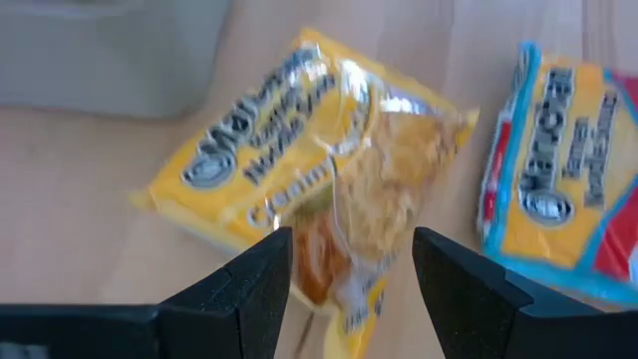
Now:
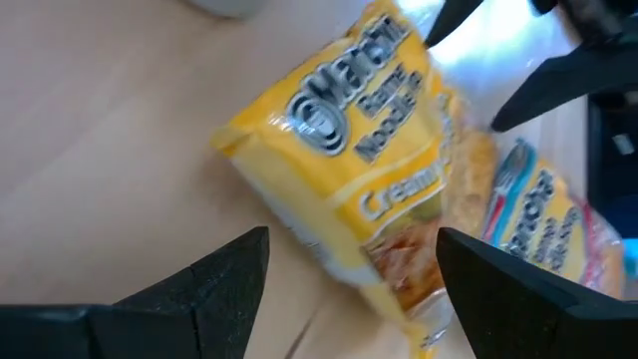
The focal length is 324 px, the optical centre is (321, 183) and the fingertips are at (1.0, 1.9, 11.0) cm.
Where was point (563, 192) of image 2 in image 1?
[596, 80]
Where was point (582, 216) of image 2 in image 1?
[626, 97]
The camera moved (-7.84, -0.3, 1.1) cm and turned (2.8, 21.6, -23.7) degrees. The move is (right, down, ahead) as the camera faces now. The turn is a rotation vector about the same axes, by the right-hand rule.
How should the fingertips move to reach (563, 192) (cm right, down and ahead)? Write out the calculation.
Same point in image 1: (596, 80)
Lens distortion: small
Without the rotation = (596, 80) rotated by (-2.8, -21.6, 23.7) degrees = (442, 188)
Parallax in x = 442 - 563 = -121 px
Pixels from centre = 442 - 321 = 121 px
Depth = (focal length × move right - pixels from centre × move ahead) / parallax = (324 × (-7.84) - 121 × 1.1) / (-121) = (-2540.16 - 133.1) / (-121) = -2673.26 / (-121) = 22.1 cm
Right of the camera ≈ 16.7 cm
Down from the camera ≈ 0.7 cm
Offset = (right, down, depth) - fingertips = (16.7, 0.7, 22.1) - (1.0, 1.9, 11.0) = (15.7, -1.2, 11.1) cm
Between the fingers? no
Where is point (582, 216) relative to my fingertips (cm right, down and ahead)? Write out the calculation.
Same point in image 1: (626, 97)
Lens distortion: small
Without the rotation = (626, 97) rotated by (-2.8, -21.6, 23.7) degrees = (455, 209)
Parallax in x = 455 - 582 = -127 px
Pixels from centre = 455 - 321 = 134 px
Depth = (focal length × move right - pixels from centre × move ahead) / parallax = (324 × (-7.84) - 134 × 1.1) / (-127) = (-2540.16 - 147.4) / (-127) = -2687.56 / (-127) = 21.2 cm
Right of the camera ≈ 17.3 cm
Down from the camera ≈ 2.2 cm
Offset = (right, down, depth) - fingertips = (17.3, 2.2, 21.2) - (1.0, 1.9, 11.0) = (16.3, 0.3, 10.2) cm
Between the fingers? no
